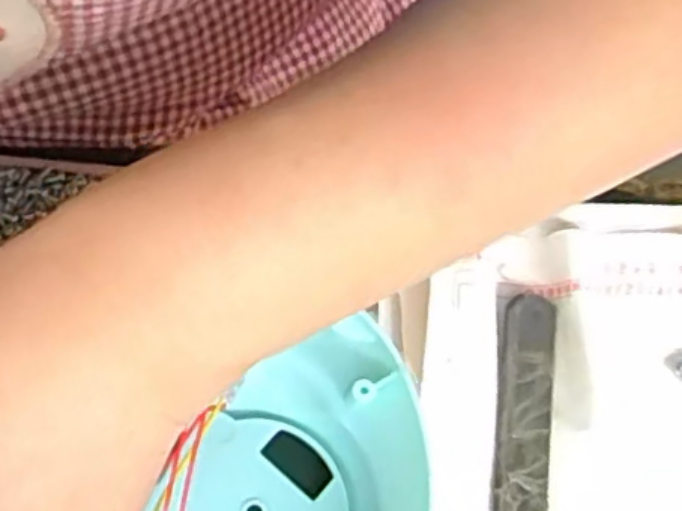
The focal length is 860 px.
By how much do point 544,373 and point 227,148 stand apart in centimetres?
16.4

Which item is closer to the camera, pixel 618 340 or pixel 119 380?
pixel 119 380

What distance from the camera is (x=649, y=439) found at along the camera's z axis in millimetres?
294

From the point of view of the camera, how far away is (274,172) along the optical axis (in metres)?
0.171

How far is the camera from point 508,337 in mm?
297

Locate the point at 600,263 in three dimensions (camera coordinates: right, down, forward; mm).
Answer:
(90, 3, 311)

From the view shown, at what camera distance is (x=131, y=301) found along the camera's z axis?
0.536 ft

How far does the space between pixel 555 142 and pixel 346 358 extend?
9.0cm

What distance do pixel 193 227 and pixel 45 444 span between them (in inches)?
2.04

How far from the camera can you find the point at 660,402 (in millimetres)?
300

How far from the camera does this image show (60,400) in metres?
0.164

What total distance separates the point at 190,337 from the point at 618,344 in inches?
7.25

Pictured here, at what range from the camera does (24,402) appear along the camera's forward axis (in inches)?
6.37

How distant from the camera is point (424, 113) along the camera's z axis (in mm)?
176

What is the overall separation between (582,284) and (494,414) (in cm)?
5.6

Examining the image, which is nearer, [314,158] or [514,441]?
[314,158]

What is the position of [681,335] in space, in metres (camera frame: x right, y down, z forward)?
(0.117, 0.028, 0.308)

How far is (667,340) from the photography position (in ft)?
1.008

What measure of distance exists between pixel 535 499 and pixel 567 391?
0.125 feet

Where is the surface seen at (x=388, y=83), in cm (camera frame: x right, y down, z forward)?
(0.9, -3.5, 17.7)
